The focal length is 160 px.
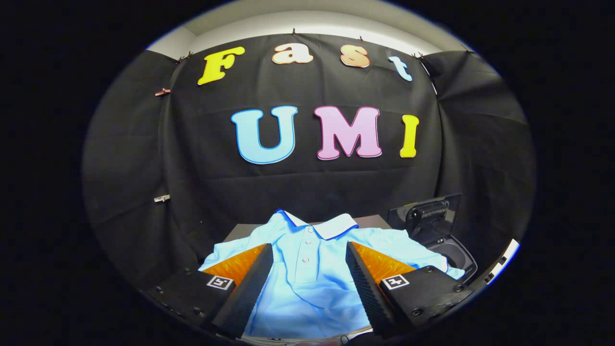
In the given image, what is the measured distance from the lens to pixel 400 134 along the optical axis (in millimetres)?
776

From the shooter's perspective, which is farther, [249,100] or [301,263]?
[249,100]

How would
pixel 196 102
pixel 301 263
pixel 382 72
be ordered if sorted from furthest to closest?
1. pixel 382 72
2. pixel 196 102
3. pixel 301 263

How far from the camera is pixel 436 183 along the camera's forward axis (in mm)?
886

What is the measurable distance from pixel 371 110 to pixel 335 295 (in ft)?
2.90

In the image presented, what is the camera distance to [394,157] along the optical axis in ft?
2.62

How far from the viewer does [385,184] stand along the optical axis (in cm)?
82.6

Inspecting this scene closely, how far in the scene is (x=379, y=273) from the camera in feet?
0.26

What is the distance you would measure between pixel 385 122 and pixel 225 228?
113.5cm

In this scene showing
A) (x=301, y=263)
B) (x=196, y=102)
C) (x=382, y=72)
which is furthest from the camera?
(x=382, y=72)

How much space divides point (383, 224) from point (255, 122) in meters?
0.69

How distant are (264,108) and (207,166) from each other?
440mm

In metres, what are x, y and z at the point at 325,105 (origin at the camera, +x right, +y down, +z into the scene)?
(0.076, -0.414, 0.696)

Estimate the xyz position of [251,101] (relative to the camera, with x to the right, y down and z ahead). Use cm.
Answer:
(-28.8, -43.4, 63.5)

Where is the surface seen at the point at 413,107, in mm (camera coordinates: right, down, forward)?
(663, -532, 752)

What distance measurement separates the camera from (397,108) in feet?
2.43

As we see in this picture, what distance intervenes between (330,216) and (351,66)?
997 mm

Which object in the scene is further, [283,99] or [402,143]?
[402,143]

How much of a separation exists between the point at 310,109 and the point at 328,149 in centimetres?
24.3

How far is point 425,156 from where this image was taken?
0.83 metres

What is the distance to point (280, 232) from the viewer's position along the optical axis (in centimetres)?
28.5

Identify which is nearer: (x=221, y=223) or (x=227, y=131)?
(x=227, y=131)

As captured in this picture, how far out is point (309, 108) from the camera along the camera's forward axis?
68.9cm
